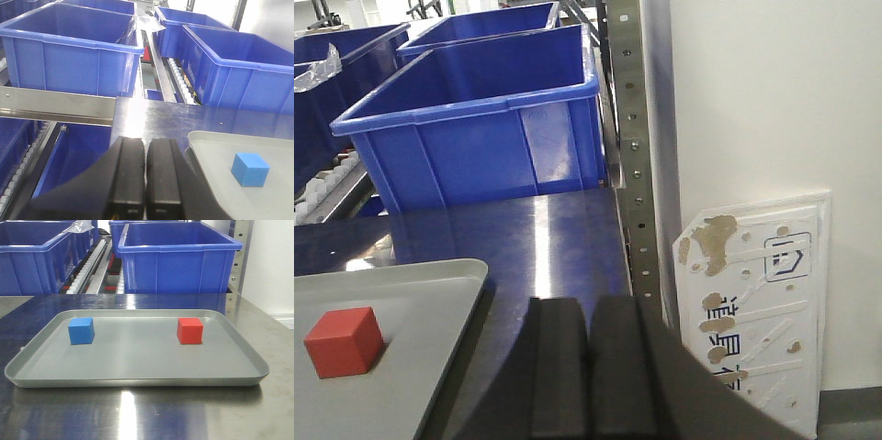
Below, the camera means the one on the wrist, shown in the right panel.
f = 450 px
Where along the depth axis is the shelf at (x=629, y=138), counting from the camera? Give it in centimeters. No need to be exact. 72 centimeters
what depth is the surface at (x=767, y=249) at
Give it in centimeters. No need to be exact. 88 centimeters
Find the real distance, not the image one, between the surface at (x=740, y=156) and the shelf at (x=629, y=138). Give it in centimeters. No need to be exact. 23 centimeters
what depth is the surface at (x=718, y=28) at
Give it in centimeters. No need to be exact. 74 centimeters
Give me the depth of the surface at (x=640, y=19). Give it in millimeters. 664 millimeters
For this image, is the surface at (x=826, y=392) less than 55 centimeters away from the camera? no
